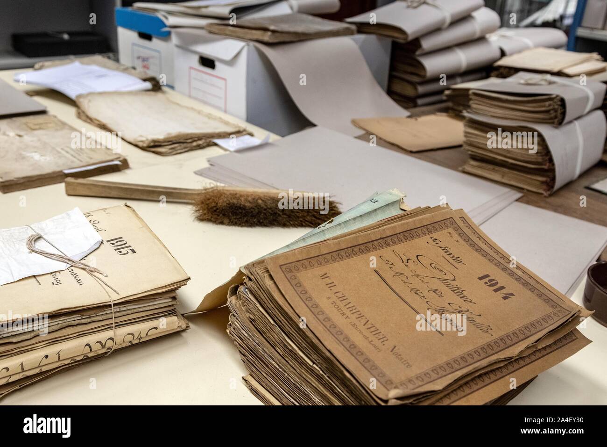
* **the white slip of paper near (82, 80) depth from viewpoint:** 1516 millimetres
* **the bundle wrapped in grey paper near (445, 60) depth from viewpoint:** 1603 millimetres
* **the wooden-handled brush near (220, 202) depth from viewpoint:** 1089 millimetres
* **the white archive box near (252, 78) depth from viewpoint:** 1434 millimetres
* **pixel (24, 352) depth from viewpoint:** 843 millimetres
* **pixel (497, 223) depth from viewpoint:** 1144 millimetres
